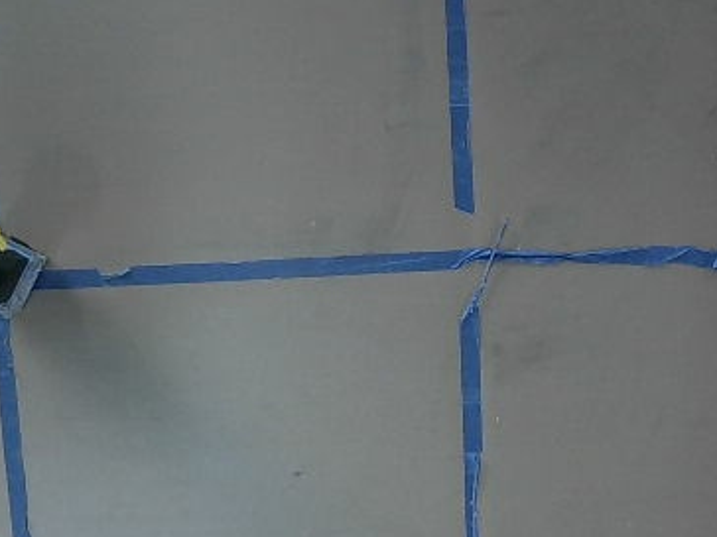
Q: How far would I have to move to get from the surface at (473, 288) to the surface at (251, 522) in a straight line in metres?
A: 0.170
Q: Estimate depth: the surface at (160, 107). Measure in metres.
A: 0.466
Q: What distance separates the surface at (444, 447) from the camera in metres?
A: 0.467
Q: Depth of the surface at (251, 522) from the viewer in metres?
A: 0.475
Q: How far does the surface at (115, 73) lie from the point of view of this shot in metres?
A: 0.466
